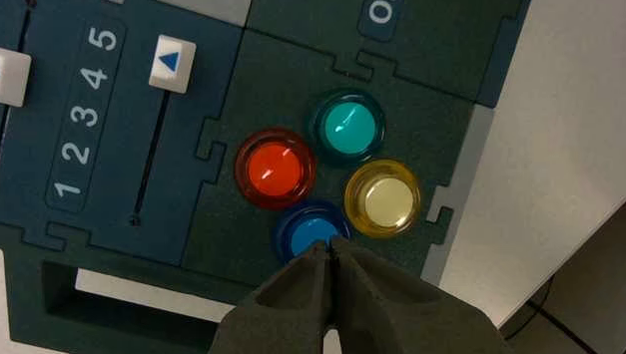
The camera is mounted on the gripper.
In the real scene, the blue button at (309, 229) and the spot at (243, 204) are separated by 1.1 in, point to point.
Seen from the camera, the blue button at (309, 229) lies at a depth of 6.8 in.
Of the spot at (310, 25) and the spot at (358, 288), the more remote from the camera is the spot at (310, 25).
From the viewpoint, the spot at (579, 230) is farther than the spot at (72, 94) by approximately 5.1 in.
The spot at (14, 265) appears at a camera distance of 6.5 in.
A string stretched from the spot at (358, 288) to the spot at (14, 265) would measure 5.7 in.
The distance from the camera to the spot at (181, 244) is 6.8 in.
